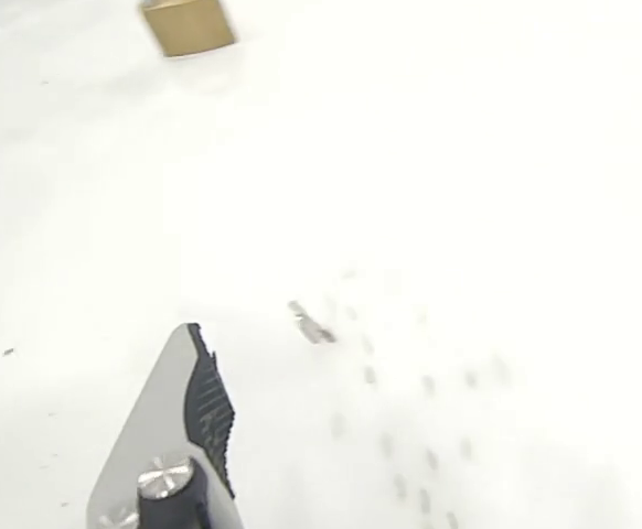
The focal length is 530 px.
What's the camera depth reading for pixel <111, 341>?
25.1 centimetres from the camera.
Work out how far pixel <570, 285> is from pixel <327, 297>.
Around 10.6 centimetres.
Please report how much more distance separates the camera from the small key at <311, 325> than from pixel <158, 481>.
Depth difference is 14.5 centimetres.
